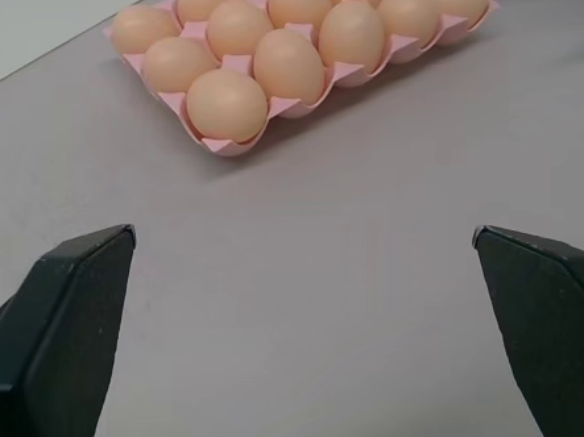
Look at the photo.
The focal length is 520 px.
What is the distance between the point at (384, 5) and the carton at (230, 145), measured point to point?
Around 14.3 centimetres.
Camera-to-point at (28, 119) range?
It's roughly 31.9 centimetres from the lens.
Where along the depth axis is the point at (571, 258), counting from the camera?
The point at (571, 258) sits about 8.1 centimetres away.
Is the point at (384, 5) at less than 70 centimetres from the camera? Write 1 for yes and 0 for no.
1
Let me know how far beyond the point at (578, 274) the carton at (230, 145) sits along the viewing direction.
Around 20.4 centimetres deeper.
Kindly provide the distance between the point at (4, 266) and the point at (314, 132).
About 18.2 centimetres, straight-line.
Pick the farther one: the point at (4, 266) or the point at (430, 12).
The point at (430, 12) is further away.
How far into the scene is the point at (314, 132), counting from the camera?
It's about 30.4 centimetres away.
